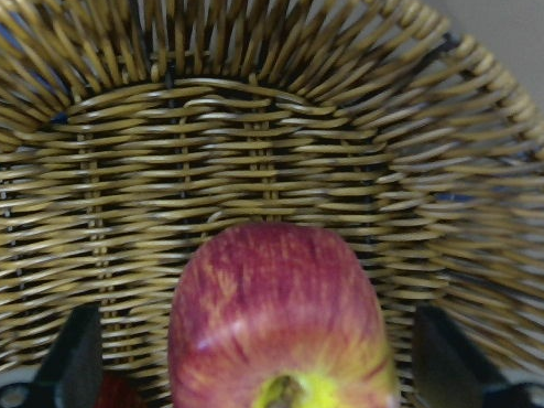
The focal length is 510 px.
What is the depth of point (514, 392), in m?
0.104
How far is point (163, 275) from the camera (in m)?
0.176
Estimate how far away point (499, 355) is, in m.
0.169
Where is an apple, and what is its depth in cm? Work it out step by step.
Position in the image: (278, 312)
Opposite edges: (171, 320), (383, 320)
Size in the image = 383 − 171 = 212 px
Physical size ≈ 5.0 cm
Depth = focal length × physical size / size in the image = 510 × 5.0 / 212 = 12.0 cm
